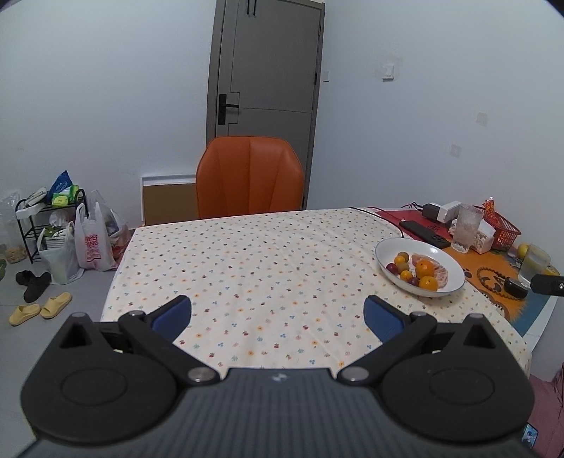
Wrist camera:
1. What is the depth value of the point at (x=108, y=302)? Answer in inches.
13.9in or so.
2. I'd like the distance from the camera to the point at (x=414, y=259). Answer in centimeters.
The camera is 52.1cm from the point at (x=414, y=259).
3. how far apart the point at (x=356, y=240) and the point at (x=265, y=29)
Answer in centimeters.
Around 183.9cm.
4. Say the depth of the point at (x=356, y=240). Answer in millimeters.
About 619mm.
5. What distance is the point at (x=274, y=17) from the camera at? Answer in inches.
It's 59.0in away.
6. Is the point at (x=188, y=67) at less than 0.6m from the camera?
no
